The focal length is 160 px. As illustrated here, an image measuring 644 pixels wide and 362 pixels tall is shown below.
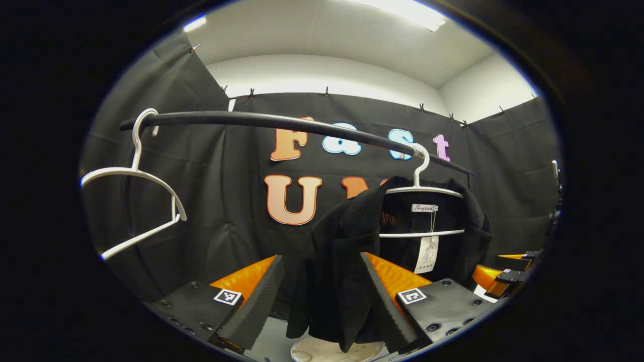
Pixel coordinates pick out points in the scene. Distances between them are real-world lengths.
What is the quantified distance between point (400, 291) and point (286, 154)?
929 millimetres

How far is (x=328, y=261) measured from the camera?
0.893ft

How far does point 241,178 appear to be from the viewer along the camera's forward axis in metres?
0.886

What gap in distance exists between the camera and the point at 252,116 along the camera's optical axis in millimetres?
160

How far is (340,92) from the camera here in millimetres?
1158

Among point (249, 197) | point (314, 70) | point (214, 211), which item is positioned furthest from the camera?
point (314, 70)

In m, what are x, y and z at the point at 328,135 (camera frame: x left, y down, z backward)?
(-0.010, -0.070, -0.199)

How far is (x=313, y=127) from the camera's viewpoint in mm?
187

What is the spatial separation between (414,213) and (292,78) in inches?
61.74

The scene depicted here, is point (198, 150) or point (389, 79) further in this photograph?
point (389, 79)

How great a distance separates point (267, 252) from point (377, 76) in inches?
81.57

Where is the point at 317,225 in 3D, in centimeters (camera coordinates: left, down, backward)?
(0.8, 9.5, -30.6)

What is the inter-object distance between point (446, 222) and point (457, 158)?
965mm

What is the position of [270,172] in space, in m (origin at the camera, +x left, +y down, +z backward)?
(0.296, -0.073, -0.909)

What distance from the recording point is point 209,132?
72.8 cm

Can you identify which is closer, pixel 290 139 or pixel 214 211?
pixel 214 211

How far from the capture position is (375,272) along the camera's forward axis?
0.332 feet

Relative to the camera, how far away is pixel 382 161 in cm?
90.9

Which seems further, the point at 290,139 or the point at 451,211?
the point at 290,139

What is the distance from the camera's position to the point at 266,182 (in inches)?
35.06

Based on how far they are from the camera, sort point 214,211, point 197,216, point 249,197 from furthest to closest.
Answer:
point 249,197
point 214,211
point 197,216

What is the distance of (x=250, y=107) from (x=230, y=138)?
1.156 feet

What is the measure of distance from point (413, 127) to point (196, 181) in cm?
137.8
